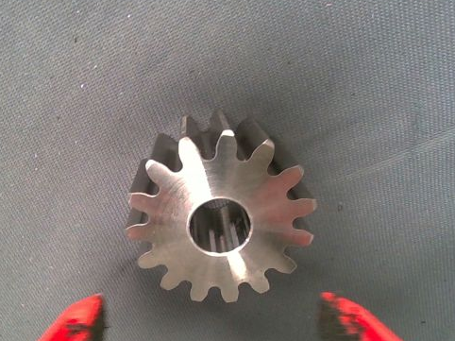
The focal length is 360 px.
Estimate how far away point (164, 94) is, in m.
0.111
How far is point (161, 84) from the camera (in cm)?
11.0
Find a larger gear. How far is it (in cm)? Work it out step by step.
Location: (220, 213)
Opposite edges: (153, 151), (276, 270)
Size in pixels = √((276 - 153)² + (270 - 151)²) = 171 px
Actual size ≈ 4.7 cm
Distance = focal length · actual size / size in pixels = 360 · 4.7 / 171 = 9.9 cm
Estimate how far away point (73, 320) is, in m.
0.081
